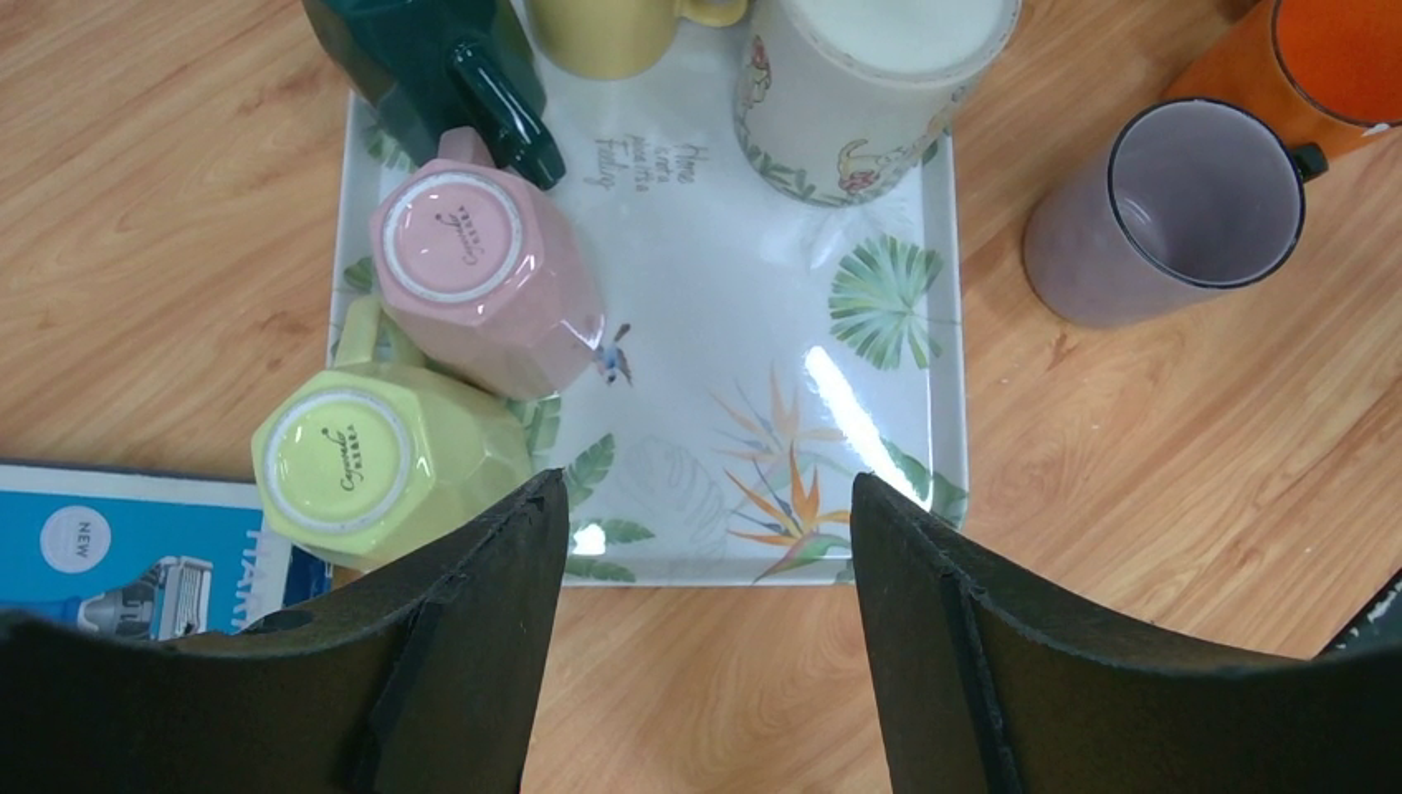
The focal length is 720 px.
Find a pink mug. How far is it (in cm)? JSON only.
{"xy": [493, 305], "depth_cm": 25.2}
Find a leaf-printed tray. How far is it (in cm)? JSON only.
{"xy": [771, 384], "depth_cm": 36.2}
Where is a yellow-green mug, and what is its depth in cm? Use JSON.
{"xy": [392, 455], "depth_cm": 23.6}
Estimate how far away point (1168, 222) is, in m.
0.376
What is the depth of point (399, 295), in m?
0.243
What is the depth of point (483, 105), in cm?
30.2
